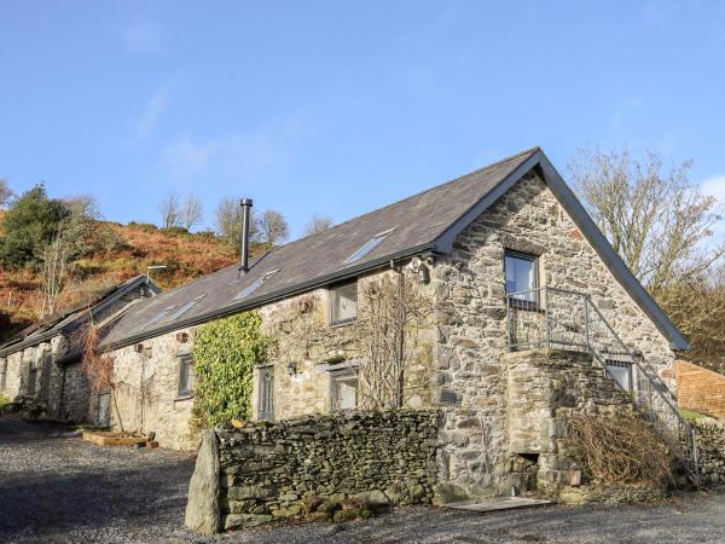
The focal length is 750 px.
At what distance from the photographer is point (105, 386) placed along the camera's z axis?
78.3 feet

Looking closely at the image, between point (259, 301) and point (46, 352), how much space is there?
1691cm

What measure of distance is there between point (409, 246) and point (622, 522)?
5758 millimetres

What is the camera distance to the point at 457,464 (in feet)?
41.5

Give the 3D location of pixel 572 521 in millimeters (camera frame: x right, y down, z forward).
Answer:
(3009, 3581, 10638)

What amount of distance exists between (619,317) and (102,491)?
1095 cm

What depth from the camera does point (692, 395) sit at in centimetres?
2308

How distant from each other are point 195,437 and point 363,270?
279 inches

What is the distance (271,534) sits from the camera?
992 cm

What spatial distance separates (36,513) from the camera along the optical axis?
1109cm

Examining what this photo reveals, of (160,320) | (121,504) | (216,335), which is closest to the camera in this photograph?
(121,504)

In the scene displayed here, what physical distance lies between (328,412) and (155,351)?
832 centimetres

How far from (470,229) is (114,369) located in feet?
47.0

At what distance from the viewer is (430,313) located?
1299cm

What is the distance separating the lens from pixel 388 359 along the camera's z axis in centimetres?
1348

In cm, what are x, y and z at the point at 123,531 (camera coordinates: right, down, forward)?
(-321, 349, 1013)

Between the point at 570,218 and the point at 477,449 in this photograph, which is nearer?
the point at 477,449

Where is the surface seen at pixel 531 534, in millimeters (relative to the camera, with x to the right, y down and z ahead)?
(2217, 3455, 9757)

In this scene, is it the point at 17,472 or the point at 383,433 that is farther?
the point at 17,472

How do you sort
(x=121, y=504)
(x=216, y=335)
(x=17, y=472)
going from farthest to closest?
(x=216, y=335) → (x=17, y=472) → (x=121, y=504)

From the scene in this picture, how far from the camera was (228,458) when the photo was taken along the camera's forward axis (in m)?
10.4

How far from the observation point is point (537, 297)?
48.6ft

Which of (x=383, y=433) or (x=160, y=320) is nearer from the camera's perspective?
(x=383, y=433)
